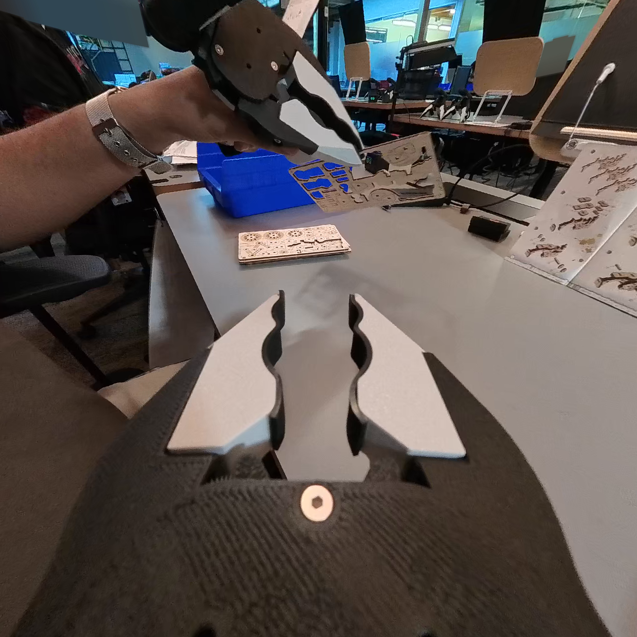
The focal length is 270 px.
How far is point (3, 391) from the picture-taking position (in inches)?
6.48

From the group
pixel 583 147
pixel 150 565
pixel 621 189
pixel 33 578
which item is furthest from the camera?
pixel 583 147

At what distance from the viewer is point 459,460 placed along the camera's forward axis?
2.41 inches

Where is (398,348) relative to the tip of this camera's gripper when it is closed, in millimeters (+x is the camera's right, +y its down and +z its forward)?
(28, 25, -59)

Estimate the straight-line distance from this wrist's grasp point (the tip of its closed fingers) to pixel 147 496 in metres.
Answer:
0.12

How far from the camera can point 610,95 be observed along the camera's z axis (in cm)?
33.8

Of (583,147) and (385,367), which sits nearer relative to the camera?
(385,367)

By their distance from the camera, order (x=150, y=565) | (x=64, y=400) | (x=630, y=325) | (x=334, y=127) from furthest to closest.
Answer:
1. (x=630, y=325)
2. (x=334, y=127)
3. (x=64, y=400)
4. (x=150, y=565)

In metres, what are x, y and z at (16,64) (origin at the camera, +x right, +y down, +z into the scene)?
(-0.768, -0.648, 0.680)

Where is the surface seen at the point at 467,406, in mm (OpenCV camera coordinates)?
(41, 24, 73)

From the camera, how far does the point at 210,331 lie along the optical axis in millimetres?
898

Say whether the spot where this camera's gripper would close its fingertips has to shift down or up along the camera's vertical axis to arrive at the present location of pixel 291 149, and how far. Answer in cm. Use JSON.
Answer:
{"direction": "up", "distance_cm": 13.9}

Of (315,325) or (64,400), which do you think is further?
(315,325)

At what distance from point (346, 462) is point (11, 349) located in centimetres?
25.2

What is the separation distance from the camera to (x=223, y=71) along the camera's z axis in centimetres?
18.5

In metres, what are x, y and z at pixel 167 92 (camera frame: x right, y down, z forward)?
(-0.127, -0.190, 0.224)

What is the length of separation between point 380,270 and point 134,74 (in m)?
5.64

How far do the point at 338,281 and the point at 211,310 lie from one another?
0.17 m

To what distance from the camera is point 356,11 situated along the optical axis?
203.8cm

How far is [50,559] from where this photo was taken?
135mm

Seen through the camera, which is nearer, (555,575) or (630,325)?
(555,575)

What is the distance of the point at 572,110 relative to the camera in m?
0.37

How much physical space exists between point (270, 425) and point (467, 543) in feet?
0.15

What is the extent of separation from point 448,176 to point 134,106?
784 millimetres

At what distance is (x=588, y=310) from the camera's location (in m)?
0.32

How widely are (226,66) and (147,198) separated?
91.4 cm

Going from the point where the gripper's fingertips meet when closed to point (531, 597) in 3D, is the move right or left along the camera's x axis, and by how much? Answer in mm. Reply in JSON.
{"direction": "right", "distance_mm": 32}
